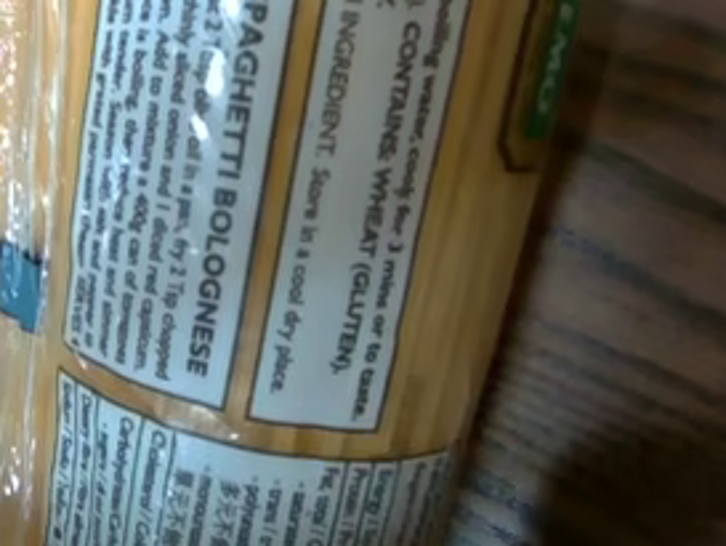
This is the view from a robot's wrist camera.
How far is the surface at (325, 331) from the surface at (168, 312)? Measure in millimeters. 14 millimeters
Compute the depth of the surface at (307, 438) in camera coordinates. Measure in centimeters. 7.8 centimeters
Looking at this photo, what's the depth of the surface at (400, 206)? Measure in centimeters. 7.5 centimeters
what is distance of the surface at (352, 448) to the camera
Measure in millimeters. 80 millimeters
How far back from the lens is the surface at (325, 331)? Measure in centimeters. 7.6 centimeters
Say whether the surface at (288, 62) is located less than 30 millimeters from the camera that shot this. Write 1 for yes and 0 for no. 0
